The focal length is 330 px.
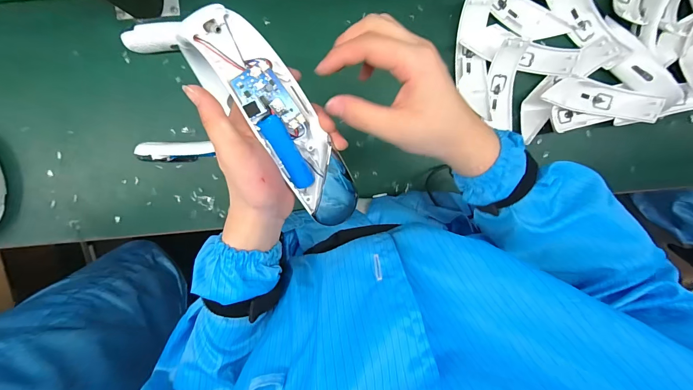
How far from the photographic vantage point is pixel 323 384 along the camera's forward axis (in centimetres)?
20.1

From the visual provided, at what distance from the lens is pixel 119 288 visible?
59.3 centimetres

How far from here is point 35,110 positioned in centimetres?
54.3

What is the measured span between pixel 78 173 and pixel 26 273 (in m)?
0.569

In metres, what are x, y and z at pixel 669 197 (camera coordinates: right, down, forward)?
(0.629, 0.005, 0.641)

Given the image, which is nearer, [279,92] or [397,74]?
[397,74]

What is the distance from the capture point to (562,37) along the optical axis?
531mm

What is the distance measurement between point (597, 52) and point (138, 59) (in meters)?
0.716

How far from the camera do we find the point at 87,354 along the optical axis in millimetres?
466

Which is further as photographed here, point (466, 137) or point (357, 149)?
point (357, 149)

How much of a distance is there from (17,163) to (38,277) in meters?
0.524

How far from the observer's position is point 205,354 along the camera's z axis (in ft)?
0.896

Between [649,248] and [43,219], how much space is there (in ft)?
2.677

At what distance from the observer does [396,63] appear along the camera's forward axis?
21.8 centimetres

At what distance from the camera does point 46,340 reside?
45.1 centimetres

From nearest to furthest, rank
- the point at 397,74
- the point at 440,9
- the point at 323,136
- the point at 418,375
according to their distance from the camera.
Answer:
the point at 418,375 → the point at 397,74 → the point at 323,136 → the point at 440,9

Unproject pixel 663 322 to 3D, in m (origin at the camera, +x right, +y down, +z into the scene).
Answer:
(0.241, 0.096, 0.250)

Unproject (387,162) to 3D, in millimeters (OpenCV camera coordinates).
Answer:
(70, -54, 555)

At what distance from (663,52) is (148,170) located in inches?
33.72

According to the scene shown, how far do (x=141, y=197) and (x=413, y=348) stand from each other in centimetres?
53.6

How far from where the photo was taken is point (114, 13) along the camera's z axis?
521 mm

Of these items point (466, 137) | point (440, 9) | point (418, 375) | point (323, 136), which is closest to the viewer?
point (418, 375)

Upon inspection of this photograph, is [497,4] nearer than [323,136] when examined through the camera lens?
No
